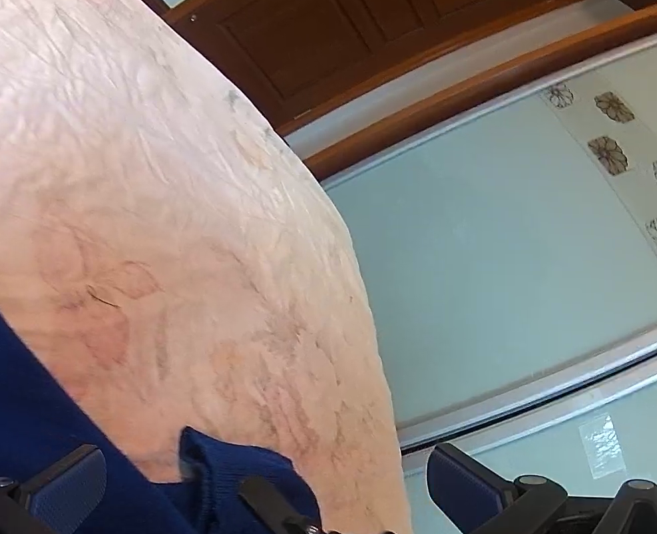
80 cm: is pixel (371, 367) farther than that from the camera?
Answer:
No
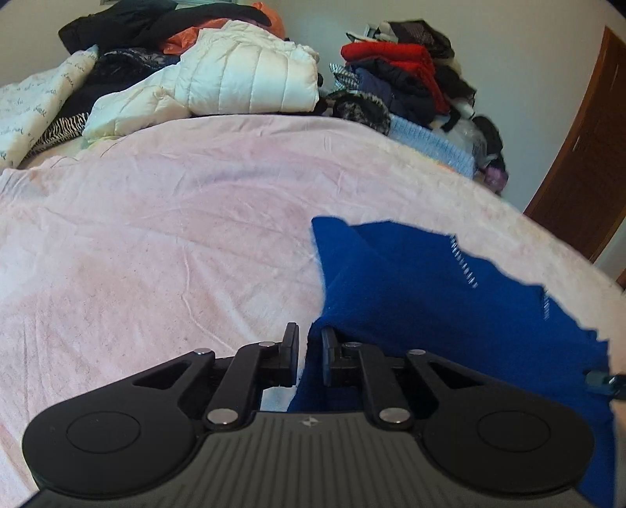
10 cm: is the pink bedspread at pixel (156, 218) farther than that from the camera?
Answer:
Yes
